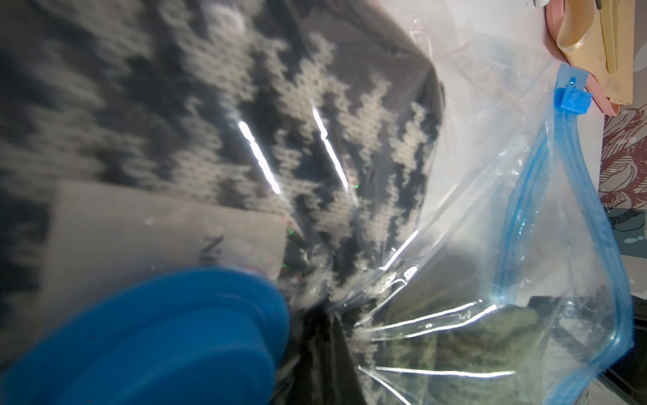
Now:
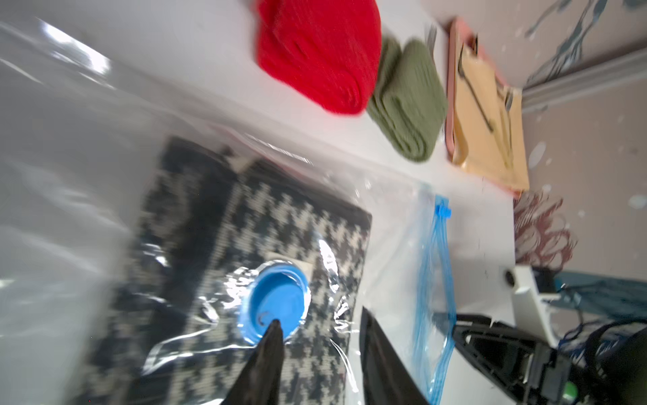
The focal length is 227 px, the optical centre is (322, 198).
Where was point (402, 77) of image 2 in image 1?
out of view
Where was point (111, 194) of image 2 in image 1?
out of view
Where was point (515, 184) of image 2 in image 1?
[616, 93]
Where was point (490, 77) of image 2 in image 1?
out of view
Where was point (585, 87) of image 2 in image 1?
out of view
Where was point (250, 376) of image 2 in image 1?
on the gripper
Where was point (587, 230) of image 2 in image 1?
out of view
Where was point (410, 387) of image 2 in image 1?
on the gripper
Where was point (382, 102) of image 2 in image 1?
out of view
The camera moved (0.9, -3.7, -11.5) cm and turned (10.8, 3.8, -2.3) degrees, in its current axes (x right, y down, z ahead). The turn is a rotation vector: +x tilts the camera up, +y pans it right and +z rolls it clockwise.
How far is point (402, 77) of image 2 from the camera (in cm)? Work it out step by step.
Match in image 1: out of view, so can't triangulate
Depth by eye ≈ 25.5 cm
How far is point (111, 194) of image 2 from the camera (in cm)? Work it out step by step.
Match in image 1: out of view, so can't triangulate
Depth by eye ≈ 14.3 cm
